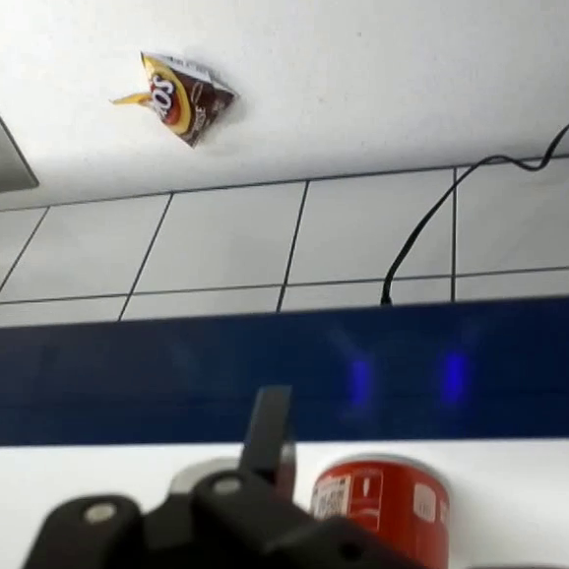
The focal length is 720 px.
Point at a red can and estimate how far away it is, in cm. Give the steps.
Location: (387, 491)
Endpoints: (325, 470), (447, 528)
Size in pixels = √((447 - 325)² + (528 - 470)²) = 135 px
True size ≈ 5.3 cm
Distance from the camera = focal length · true size / size in pixels = 720 · 5.3 / 135 = 28.3 cm
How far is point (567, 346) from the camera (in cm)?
28.9
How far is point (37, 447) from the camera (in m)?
0.31
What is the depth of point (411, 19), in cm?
81.1
